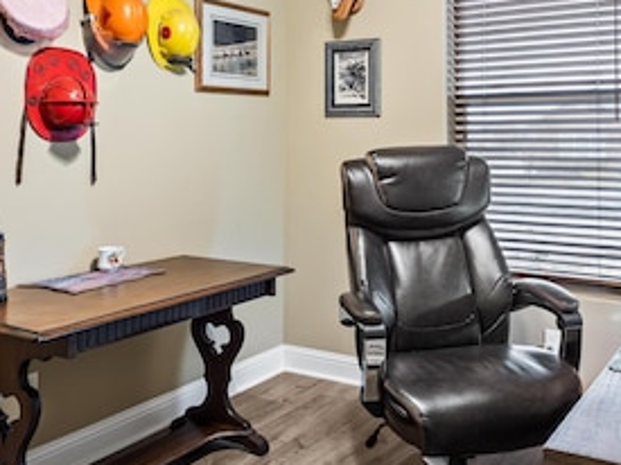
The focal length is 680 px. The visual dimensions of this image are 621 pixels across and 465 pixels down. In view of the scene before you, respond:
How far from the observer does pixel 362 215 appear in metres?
2.44

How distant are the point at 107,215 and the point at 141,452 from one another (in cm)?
93

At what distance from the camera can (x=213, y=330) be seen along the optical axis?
3.31m

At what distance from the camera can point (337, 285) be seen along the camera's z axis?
3561 mm

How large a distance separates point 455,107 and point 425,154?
2.68ft

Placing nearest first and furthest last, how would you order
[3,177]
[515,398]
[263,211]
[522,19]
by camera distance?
[515,398] → [3,177] → [522,19] → [263,211]

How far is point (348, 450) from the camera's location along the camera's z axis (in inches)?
112

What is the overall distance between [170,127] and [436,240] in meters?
1.30

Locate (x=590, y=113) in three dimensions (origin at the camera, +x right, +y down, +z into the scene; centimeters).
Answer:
(124, -53, 286)

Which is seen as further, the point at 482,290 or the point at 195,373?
the point at 195,373

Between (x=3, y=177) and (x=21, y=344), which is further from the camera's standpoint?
(x=3, y=177)

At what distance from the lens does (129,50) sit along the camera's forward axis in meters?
2.76

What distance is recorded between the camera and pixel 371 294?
2.37 m

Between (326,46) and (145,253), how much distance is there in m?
1.41

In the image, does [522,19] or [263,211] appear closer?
[522,19]

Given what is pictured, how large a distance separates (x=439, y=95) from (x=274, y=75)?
36.4 inches

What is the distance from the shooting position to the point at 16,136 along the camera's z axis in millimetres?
2458

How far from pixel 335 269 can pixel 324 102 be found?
879 mm

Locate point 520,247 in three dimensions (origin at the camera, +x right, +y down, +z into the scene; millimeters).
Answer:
(984, 59, 3114)

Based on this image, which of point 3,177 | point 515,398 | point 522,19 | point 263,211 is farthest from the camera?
point 263,211

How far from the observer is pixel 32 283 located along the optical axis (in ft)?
8.32

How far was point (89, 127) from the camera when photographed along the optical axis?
2671mm

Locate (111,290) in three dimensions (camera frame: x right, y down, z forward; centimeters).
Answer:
(-68, 19, 243)
